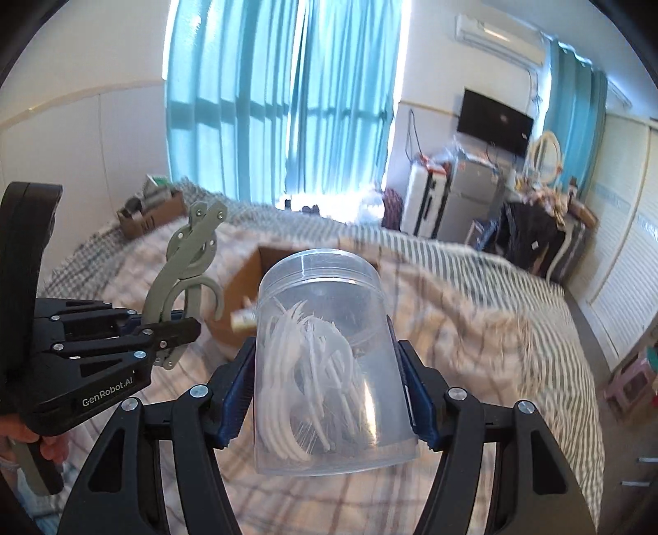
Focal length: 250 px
Q1. Can you estimate how far point x=159, y=182 is from point x=406, y=346?
1. 2429 mm
2. 1216 mm
3. 1719 mm
4. 861 mm
A1. 4. 861 mm

Q2. Of the two, point x=406, y=346 and point x=271, y=489, which one is farther back?
1. point x=271, y=489
2. point x=406, y=346
A2. 1. point x=271, y=489

Q3. Would you say point x=475, y=92 lies more than 1000 mm from where the camera is?
1. Yes
2. No
A3. 1. Yes

